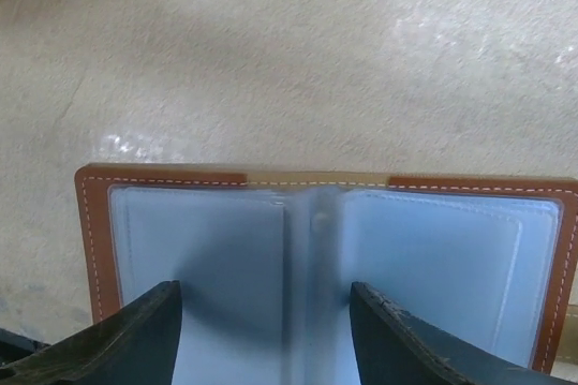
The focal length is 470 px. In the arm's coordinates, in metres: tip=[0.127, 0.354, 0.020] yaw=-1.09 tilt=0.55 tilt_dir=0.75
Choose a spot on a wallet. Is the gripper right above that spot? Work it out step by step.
Wallet: pixel (266, 237)
Going straight down, the gripper lands at: (265, 295)
Offset right in the picture ≈ 0.000 m
Offset up in the picture ≈ 0.019 m
Picture right, in the arm's axes = (cos(yaw), sin(yaw)) = (cos(-1.09), sin(-1.09)) = (0.462, -0.887)
Picture up, in the arm's axes = (-sin(yaw), cos(yaw)) = (0.887, 0.462)
Move = offset right × picture right + offset up × picture up = 0.000 × (0.462, -0.887) + 0.019 × (0.887, 0.462) = (0.017, 0.009) m
New position = tip + move = (0.127, 0.354) + (0.017, 0.009) = (0.144, 0.363) m
Distance to move = √(0.017² + 0.009²) = 0.019 m
Lined up (within 0.02 m)? 0.019 < 0.02, so yes
